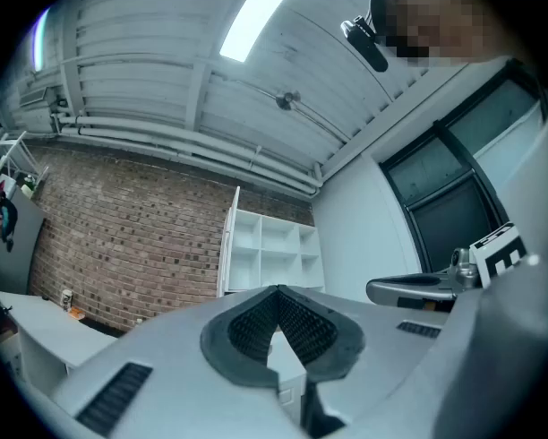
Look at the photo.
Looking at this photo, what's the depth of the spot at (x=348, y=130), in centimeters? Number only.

139.5

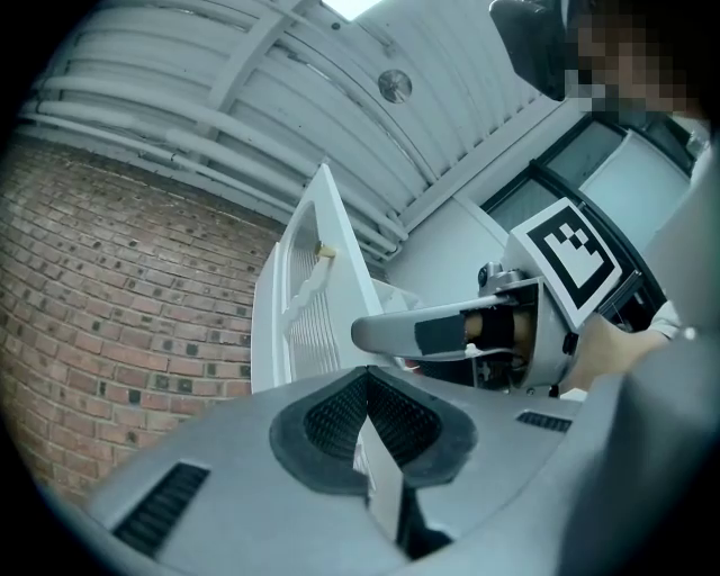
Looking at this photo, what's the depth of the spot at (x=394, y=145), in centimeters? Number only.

117.6

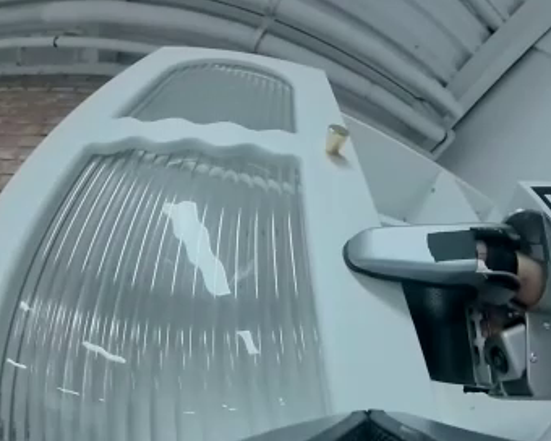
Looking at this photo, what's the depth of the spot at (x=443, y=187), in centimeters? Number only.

56.3

